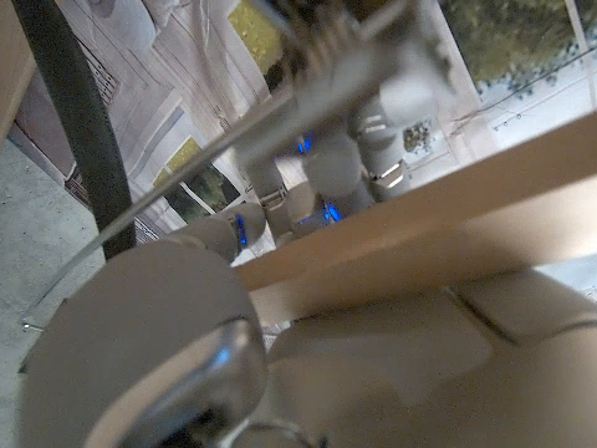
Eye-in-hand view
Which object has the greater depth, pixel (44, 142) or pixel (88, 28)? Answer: pixel (44, 142)
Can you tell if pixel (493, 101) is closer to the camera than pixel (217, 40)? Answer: yes
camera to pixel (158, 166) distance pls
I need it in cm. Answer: 54.8 cm
